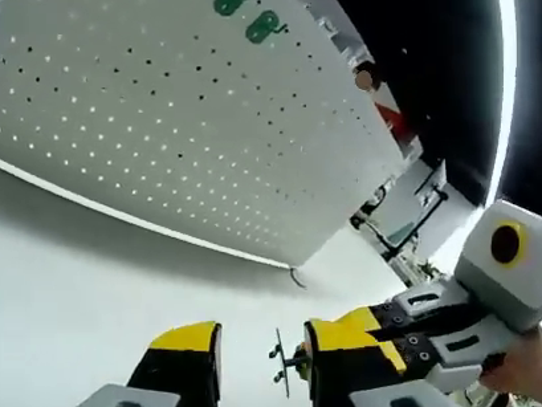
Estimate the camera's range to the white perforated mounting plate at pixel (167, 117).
approximately 305 mm

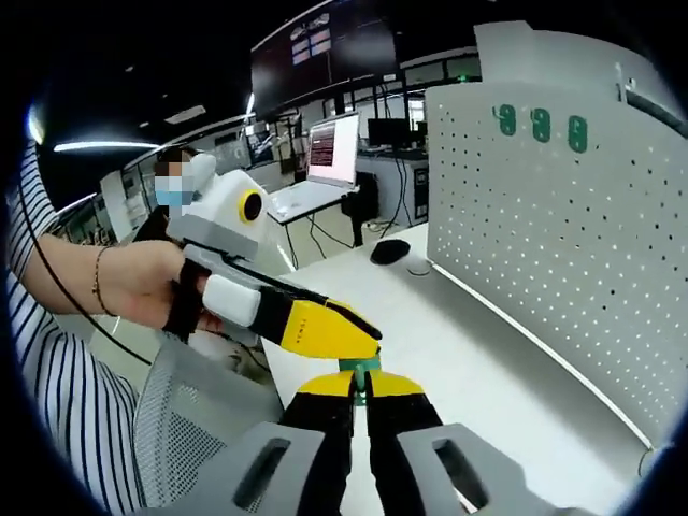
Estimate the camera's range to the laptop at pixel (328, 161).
approximately 735 mm

